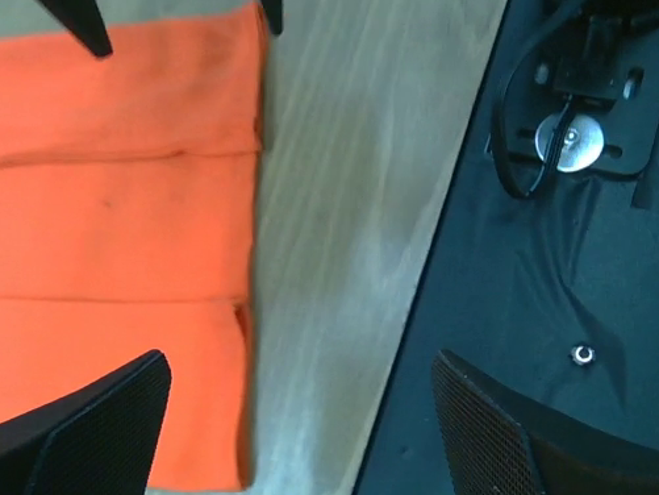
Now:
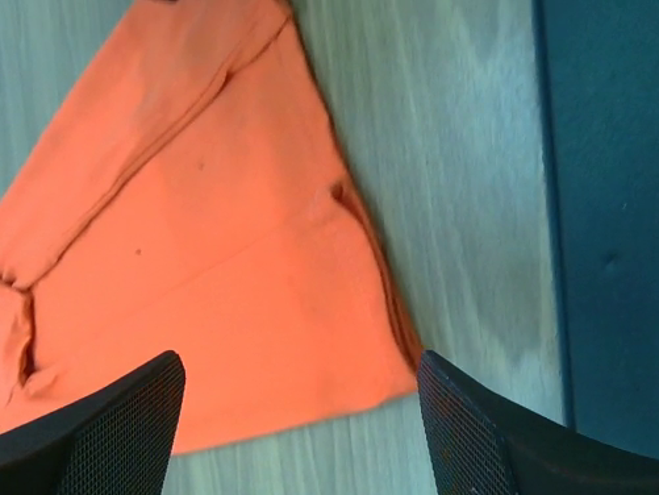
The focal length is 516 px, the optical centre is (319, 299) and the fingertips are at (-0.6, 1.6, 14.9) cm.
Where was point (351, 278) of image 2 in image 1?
[219, 379]
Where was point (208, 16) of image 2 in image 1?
[186, 97]
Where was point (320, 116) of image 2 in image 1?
[246, 238]
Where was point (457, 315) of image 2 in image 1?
[286, 445]
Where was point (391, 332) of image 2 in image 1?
[233, 438]
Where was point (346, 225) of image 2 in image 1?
[234, 337]
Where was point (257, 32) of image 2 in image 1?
[226, 141]
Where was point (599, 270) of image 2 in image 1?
[395, 454]
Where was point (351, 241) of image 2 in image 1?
[232, 351]
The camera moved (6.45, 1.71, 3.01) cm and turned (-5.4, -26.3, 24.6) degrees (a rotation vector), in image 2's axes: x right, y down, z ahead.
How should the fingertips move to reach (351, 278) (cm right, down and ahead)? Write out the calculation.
Same point in image 1: (219, 379)
Lens distortion: small
Without the rotation = (219, 379) rotated by (5.4, 26.3, -24.6) degrees = (486, 315)
Parallax in x = 486 - 351 = 135 px
Pixels from centre = 486 - 319 = 167 px
Depth = (focal length * move right - pixels from centre * move ahead) / parallax = (516 * 6.45 - 167 * 3.01) / 135 = (3328.2 - 502.67) / 135 = 2825.53 / 135 = 20.9 cm
Right of the camera = (x - centre x) * depth / focal length = (351 - 319) * 20.9 / 516 = 1.3 cm
Down from the camera = (y - centre y) * depth / focal length = (278 - 299) * 20.9 / 516 = -0.9 cm
Offset = (right, down, depth) - fingertips = (1.3, -0.9, 20.9) - (-0.6, 1.6, 14.9) = (1.9, -2.5, 6.0) cm
Between the fingers? no
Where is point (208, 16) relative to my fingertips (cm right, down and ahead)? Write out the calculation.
Same point in image 1: (186, 97)
Lens distortion: small
Without the rotation = (186, 97) rotated by (5.4, 26.3, -24.6) degrees = (337, 75)
Parallax in x = 337 - 208 = 129 px
Pixels from centre = 337 - 319 = 18 px
Depth = (focal length * move right - pixels from centre * move ahead) / parallax = (516 * 6.45 - 18 * 3.01) / 129 = (3328.2 - 54.18) / 129 = 3274.02 / 129 = 25.4 cm
Right of the camera ≈ -5.5 cm
Down from the camera ≈ -14.1 cm
Offset = (right, down, depth) - fingertips = (-5.5, -14.1, 25.4) - (-0.6, 1.6, 14.9) = (-4.9, -15.7, 10.5) cm
Between the fingers? no
